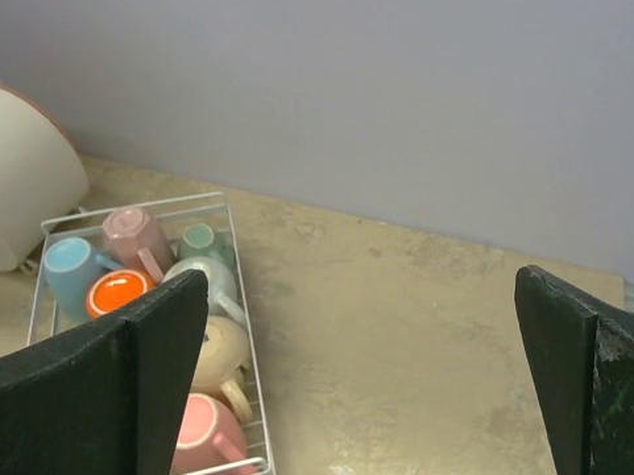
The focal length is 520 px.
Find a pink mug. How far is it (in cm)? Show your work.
Pixel: (135, 239)
Edge pixels: (123, 262), (156, 219)
Span in the image = √((156 − 123)² + (262 − 219)²) = 54 px
Actual span ≈ 7.2 cm
Depth = focal length × actual span / span in the image = 520 × 7.2 / 54 = 69.3 cm
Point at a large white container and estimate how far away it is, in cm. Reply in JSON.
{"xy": [8, 170], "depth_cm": 70.4}
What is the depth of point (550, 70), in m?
0.65
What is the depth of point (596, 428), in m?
0.10
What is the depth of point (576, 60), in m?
0.63
